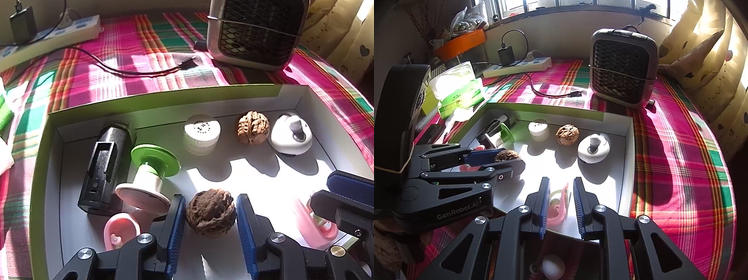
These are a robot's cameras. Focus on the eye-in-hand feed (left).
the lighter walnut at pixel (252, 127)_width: 26mm
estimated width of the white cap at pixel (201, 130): 26mm
